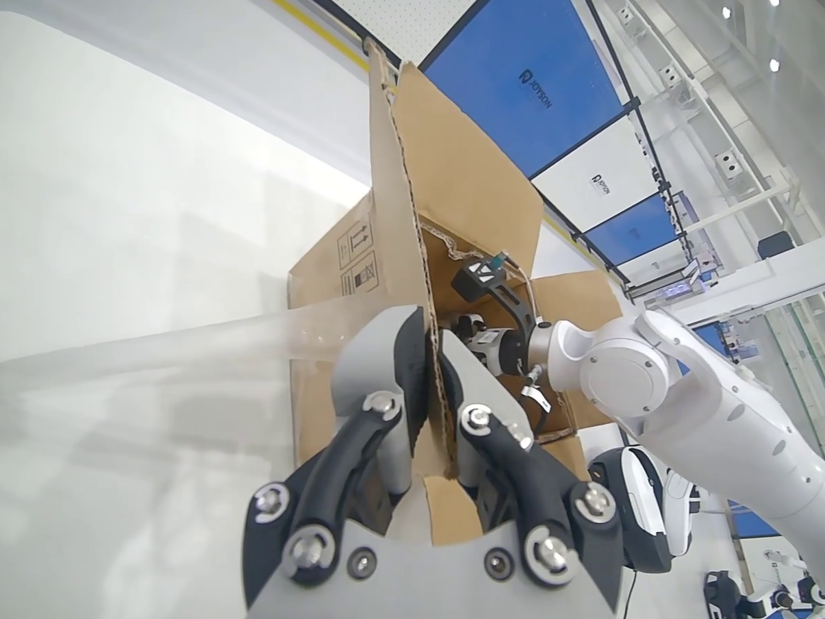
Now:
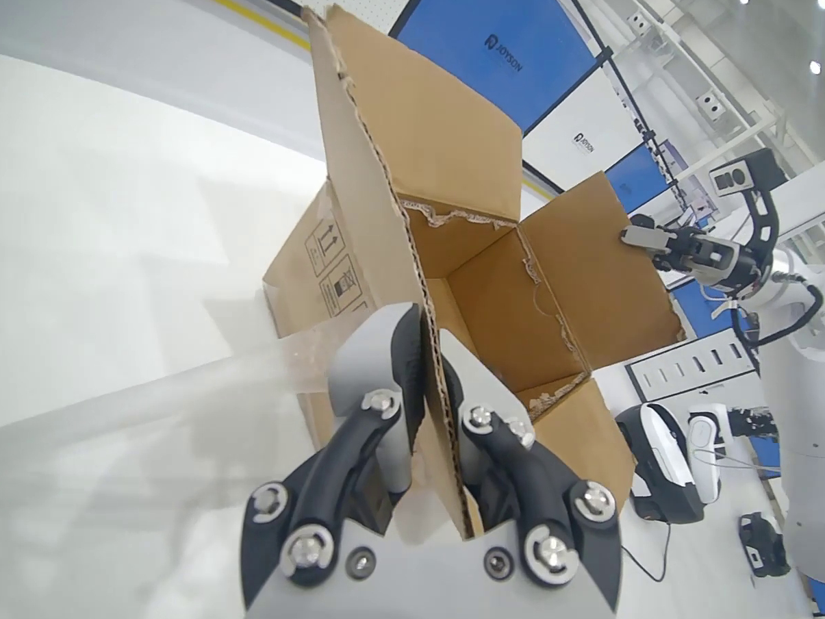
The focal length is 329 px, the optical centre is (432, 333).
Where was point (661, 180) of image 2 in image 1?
[671, 230]
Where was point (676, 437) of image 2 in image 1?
[653, 485]
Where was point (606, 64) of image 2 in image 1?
[632, 112]
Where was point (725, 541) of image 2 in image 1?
[689, 595]
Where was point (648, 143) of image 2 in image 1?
[663, 193]
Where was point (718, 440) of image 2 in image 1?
[694, 494]
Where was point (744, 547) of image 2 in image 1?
[707, 604]
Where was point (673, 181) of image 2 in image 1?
[682, 233]
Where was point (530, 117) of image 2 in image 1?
[552, 153]
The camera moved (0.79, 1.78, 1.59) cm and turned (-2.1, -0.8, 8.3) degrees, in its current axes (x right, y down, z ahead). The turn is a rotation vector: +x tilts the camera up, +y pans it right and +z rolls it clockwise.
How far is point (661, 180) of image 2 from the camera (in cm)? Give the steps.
Same point in image 1: (671, 230)
Lens distortion: small
Corrected for the turn = (671, 230) rotated by (2.1, 0.8, -8.3) degrees = (663, 181)
Disparity in x = 663 − 661 = 2 px, too small to triangulate
Depth by eye ≈ 404.2 cm
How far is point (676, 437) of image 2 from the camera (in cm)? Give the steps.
Same point in image 1: (653, 485)
Lens distortion: small
Corrected for the turn = (653, 485) rotated by (2.1, 0.8, -8.3) degrees = (675, 439)
Disparity in y = 439 − 437 = 2 px, too small to triangulate
Depth by eye ≈ 200.5 cm
